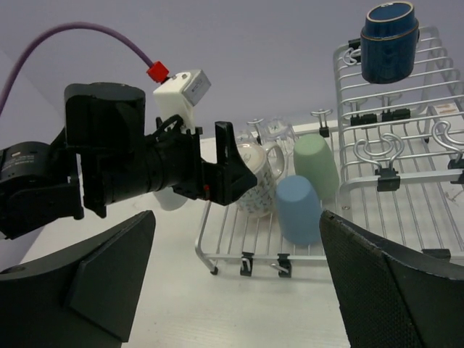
my fingertips and the whitish mug at 258,194, less than 20 cm apart? Answer: no
Work out how far the gripper fingertips are from the blue tumbler at 297,210. [cm] Answer: 28.8 cm away.
